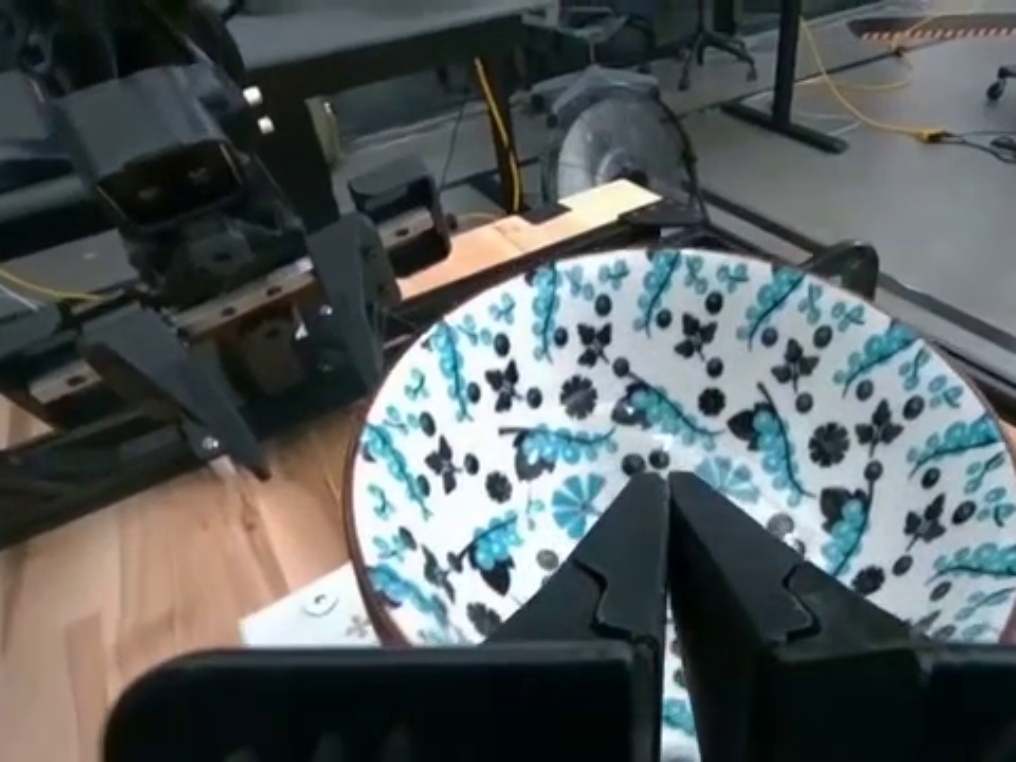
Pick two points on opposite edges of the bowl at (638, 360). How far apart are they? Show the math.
Actual size ≈ 12.2 cm
Edges: (358, 447), (1010, 444)
Size in pixels = √((1010 - 358)² + (447 - 444)²) = 652 px
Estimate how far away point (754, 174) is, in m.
2.871
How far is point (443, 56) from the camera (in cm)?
87.0
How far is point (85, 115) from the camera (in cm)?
23.5
